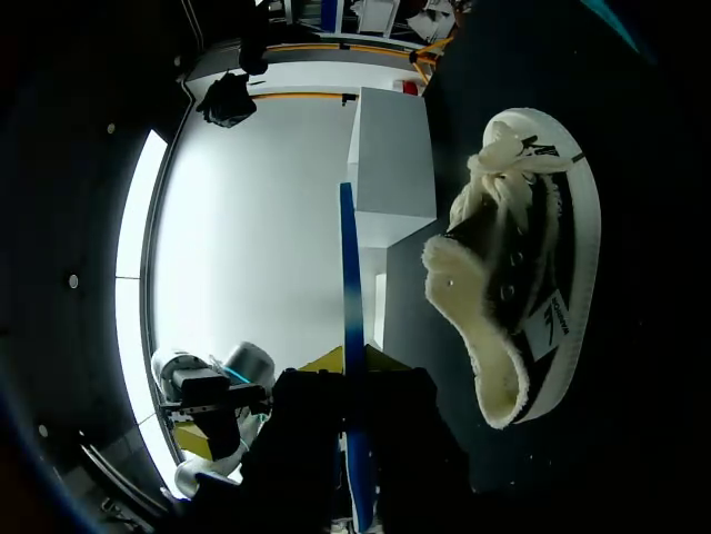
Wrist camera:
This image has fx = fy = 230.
If I'm looking through this camera, how far away is the spot at pixel (498,230)? Answer in meters. A rough figure will do.
=> 0.1 meters
Please determine whether the spot at pixel (244,131) is closer to the camera than the white box @ (392,168).
=> No
The spot at pixel (471,152): more than 0.4 meters from the lens or not?
=> No
